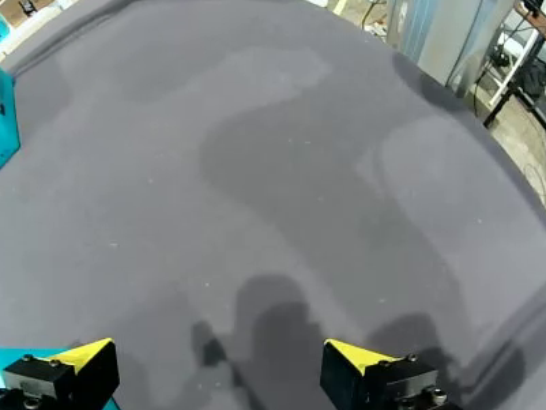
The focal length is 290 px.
Which of these is closer to the viewer: the spot at 336,179 or the spot at 95,363?
spot at 95,363
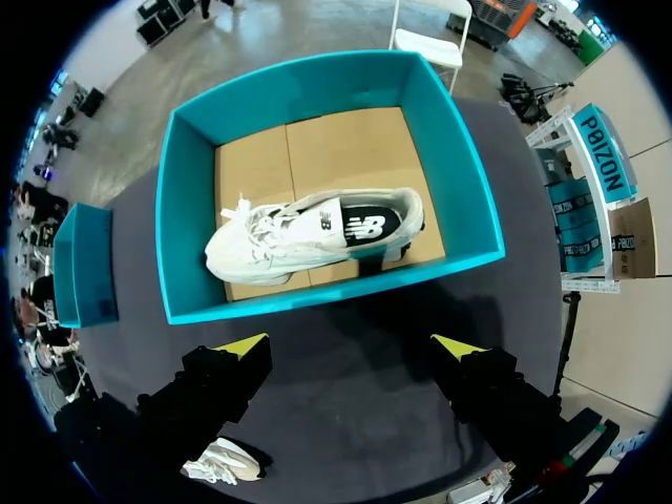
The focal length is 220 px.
Which of these is closer to the viewer: the spot at 474,191 or the spot at 386,342?
spot at 474,191
